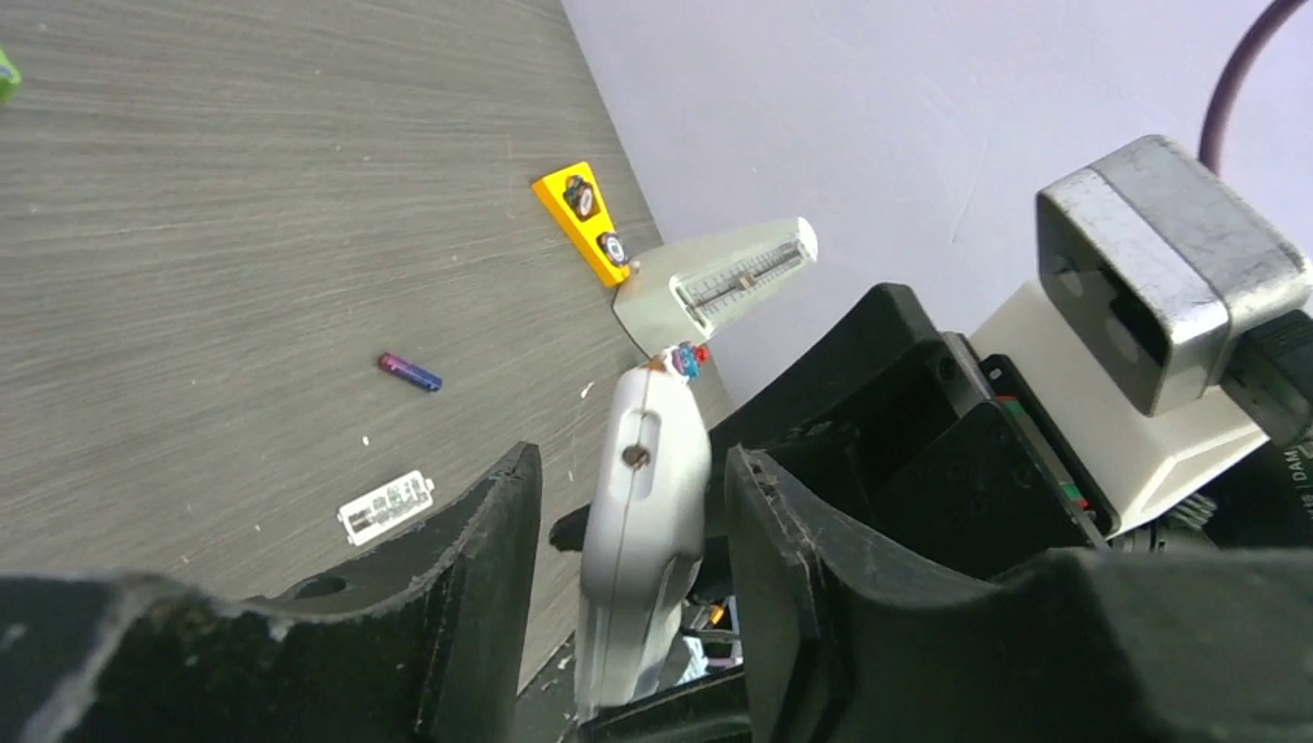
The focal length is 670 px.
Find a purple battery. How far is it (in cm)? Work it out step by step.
Position in the image: (394, 364)
Endpoints: (379, 357), (441, 387)
Size in pixels = √((441 - 379)² + (387 - 357)²) = 69 px
Real size ≈ 4.4 cm
Depth = focal length × real size / size in pixels = 670 × 4.4 / 69 = 42.7 cm
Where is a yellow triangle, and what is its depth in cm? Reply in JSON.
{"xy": [581, 215], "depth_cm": 66.5}
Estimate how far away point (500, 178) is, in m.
0.60
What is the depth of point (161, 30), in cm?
37.2
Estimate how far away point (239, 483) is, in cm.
33.1
